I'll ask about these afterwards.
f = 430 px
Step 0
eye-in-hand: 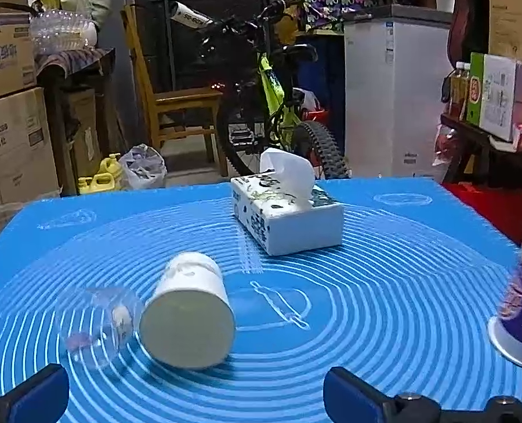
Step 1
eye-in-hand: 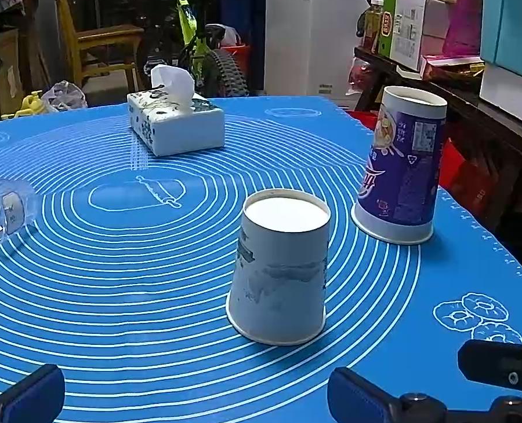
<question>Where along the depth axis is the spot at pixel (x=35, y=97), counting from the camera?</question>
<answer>Approximately 5.5 ft.</answer>
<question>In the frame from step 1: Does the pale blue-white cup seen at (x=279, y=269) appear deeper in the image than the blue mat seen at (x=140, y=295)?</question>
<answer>No</answer>
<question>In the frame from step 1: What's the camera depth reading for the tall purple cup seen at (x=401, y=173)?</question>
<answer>Roughly 1.1 ft from the viewpoint.</answer>
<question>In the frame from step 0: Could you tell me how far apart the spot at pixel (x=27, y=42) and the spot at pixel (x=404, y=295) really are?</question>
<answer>It comes to 3.9 ft.</answer>
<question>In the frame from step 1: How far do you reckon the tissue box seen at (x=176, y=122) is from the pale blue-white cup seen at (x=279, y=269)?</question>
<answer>Approximately 1.0 ft.</answer>
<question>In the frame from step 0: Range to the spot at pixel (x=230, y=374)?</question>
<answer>The depth is 1.0 ft.</answer>
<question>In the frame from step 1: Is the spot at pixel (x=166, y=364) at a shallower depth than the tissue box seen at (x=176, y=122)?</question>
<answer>Yes</answer>
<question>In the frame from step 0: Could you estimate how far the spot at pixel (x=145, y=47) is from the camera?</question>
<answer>That's 8.3 ft.</answer>
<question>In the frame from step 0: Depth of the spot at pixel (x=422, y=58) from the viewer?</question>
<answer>4.6 ft from the camera.</answer>
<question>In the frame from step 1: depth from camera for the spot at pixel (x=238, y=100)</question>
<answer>Estimated at 2.4 ft.</answer>
